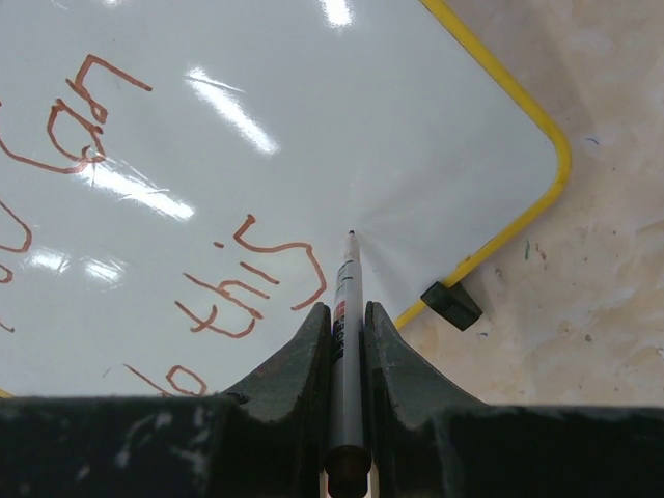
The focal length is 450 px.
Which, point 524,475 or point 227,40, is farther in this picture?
point 227,40

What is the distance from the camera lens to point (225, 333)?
26.2 cm

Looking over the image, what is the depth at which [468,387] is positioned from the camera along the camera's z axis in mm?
242

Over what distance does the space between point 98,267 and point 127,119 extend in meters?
0.09

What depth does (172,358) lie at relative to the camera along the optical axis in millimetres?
277

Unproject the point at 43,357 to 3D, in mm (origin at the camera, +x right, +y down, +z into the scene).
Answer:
(-177, 67, 287)

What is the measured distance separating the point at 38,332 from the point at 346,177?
8.26 inches

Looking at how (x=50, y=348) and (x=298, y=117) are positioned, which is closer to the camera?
(x=298, y=117)

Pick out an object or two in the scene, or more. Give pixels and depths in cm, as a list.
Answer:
- grey marker [344,312]: 13.7 cm

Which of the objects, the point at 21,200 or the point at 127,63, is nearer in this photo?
the point at 127,63

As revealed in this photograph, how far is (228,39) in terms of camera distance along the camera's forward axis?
0.597ft

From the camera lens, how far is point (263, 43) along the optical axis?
18.1 cm

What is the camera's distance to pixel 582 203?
218 mm

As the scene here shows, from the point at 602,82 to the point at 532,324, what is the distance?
0.429 feet

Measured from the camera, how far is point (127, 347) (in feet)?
0.91

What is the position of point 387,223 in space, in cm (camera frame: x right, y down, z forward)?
(2.7, -1.2, 21.7)

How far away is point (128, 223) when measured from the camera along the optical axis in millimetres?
232

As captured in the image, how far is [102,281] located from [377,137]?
0.552ft
